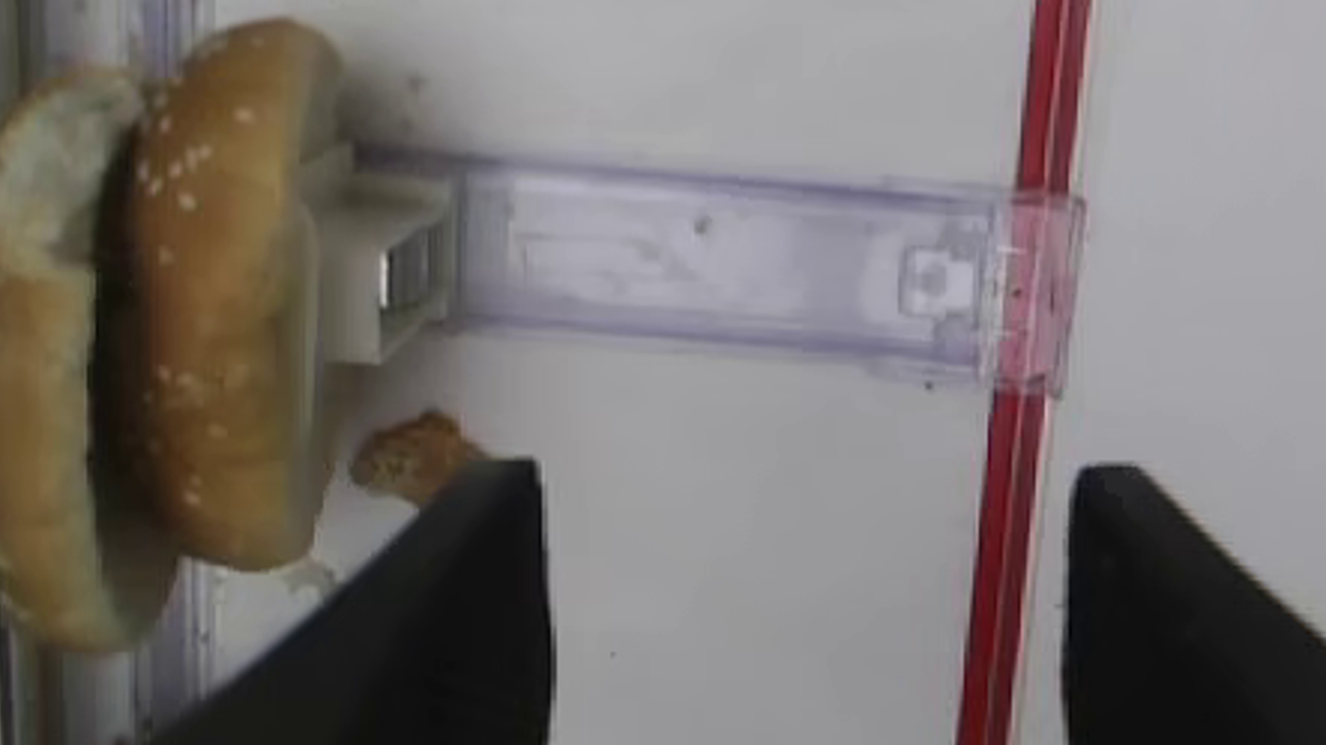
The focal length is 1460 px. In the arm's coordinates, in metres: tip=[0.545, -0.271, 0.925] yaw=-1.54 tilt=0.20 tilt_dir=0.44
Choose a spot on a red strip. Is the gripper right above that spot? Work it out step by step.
Red strip: pixel (1004, 504)
Going straight down, the gripper lands at: (870, 189)
Gap right in the picture ≈ 0.027 m
Gap up in the picture ≈ -0.063 m
Picture right, in the arm's axes = (cos(yaw), sin(yaw)) = (cos(-1.54), sin(-1.54)) = (0.031, -1.000)
Picture up, in the arm's axes = (-sin(yaw), cos(yaw)) = (1.000, 0.031)
Move = gap right × picture right + gap up × picture up = 0.027 × (0.031, -1.000) + (-0.063) × (1.000, 0.031) = (-0.062, -0.029) m
Goal = tip + move = (0.545, -0.271) + (-0.062, -0.029) = (0.483, -0.300) m
Length of the move = √((-0.062)² + (-0.029)²) = 0.068 m
Lined up (within 0.02 m)? 0.068 ≥ 0.02, so no
